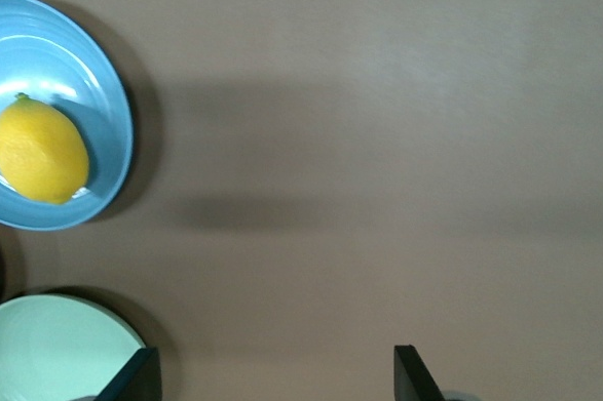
[request] Along the approach vector, what's the offset from the TCP to the blue plate near (31,50), in inches? Just the number.
[reply] 7.6
[request] Along the approach vector, what's the offset from the TCP to the lemon near (38,148), in inches? Just the number.
[reply] 6.0
[request] What left/right and up/down correction puts the lemon near (38,148) dead ahead of the jaws, in inches? Just the number. Positive means right and up.
[reply] (-7.6, 3.5)
[request] What's the left-right separation from the fingertips to the blue plate near (31,50), in inches? Just the number. Positive means right.
[reply] -8.6
[request] Up or down in my own frame, to aim at the blue plate near (31,50)?
[reply] up
